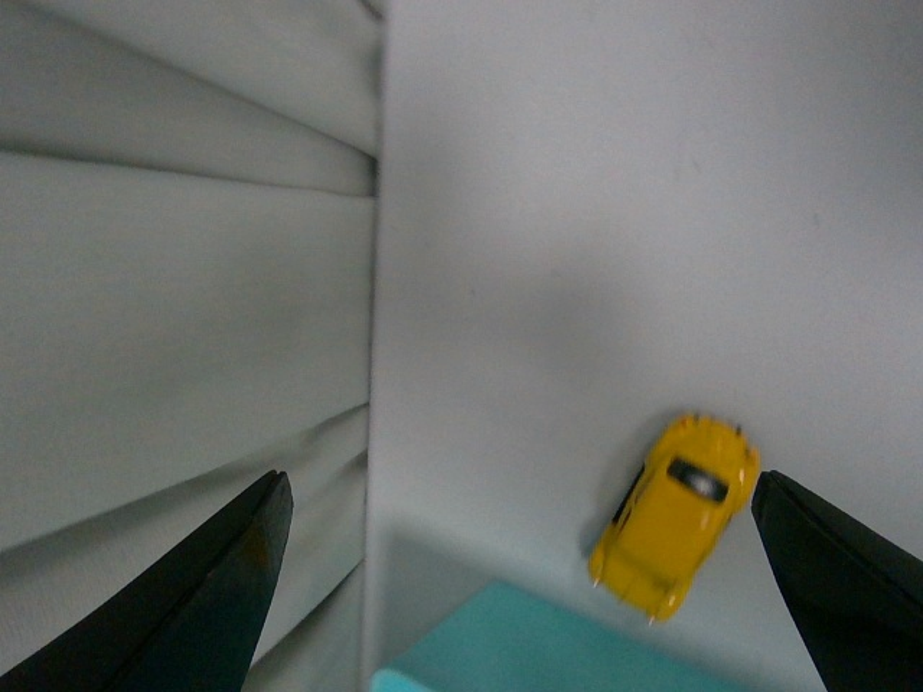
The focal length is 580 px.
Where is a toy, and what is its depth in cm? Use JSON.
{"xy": [697, 479], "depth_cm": 24.3}
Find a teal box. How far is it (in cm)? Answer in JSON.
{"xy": [508, 640], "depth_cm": 29.4}
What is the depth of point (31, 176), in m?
0.17
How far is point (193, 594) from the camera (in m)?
0.07
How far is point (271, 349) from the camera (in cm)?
27.5
